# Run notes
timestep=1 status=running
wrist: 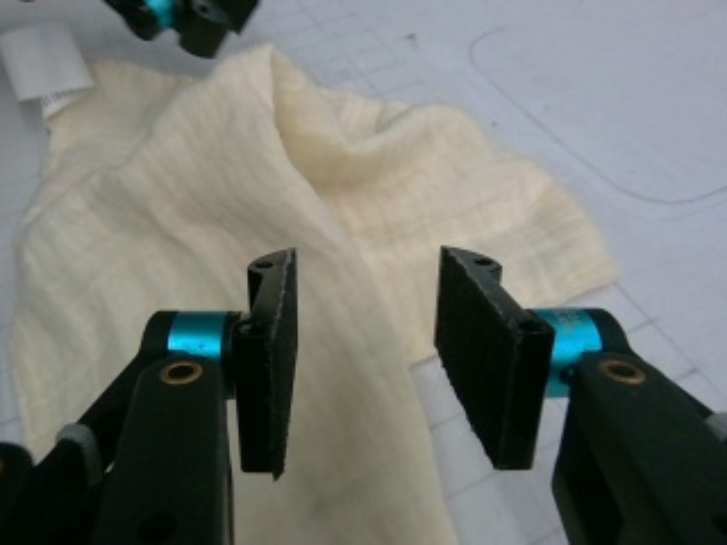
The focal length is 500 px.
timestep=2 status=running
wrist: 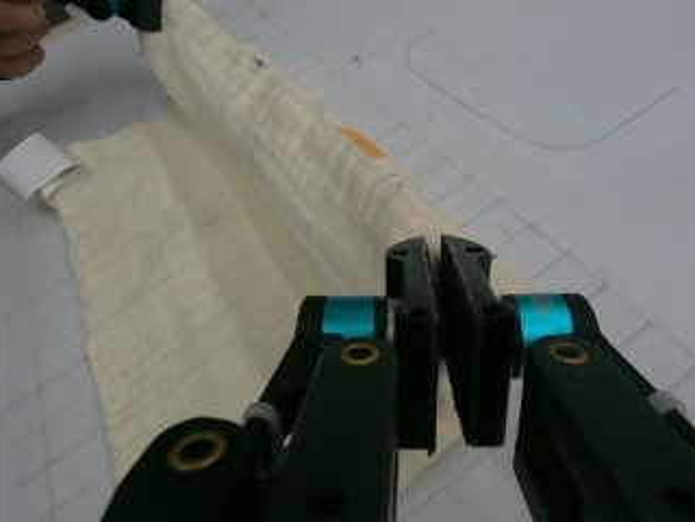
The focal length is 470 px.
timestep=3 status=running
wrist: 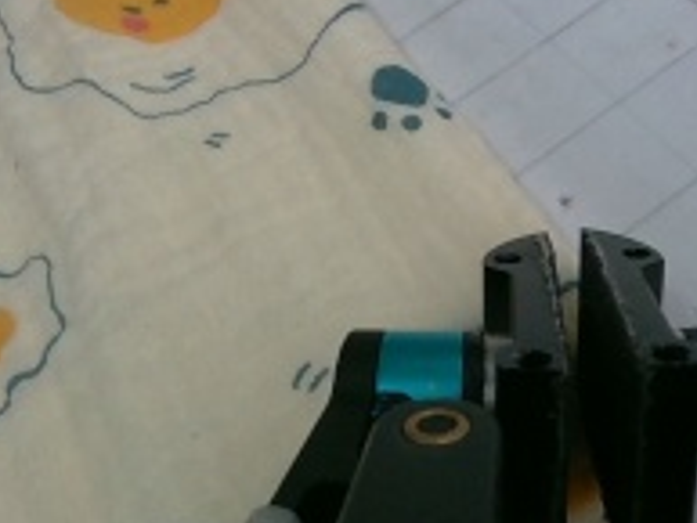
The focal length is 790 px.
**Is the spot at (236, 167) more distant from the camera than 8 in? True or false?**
false

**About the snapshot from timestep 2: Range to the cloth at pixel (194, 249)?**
9.6 in

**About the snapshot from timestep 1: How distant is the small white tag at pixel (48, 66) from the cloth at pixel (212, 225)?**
5.8 in

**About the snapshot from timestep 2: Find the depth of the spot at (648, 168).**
7.5 in

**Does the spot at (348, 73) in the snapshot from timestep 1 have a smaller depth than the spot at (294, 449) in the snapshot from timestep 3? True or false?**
false

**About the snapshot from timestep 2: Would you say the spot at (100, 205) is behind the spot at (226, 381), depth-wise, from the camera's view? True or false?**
true

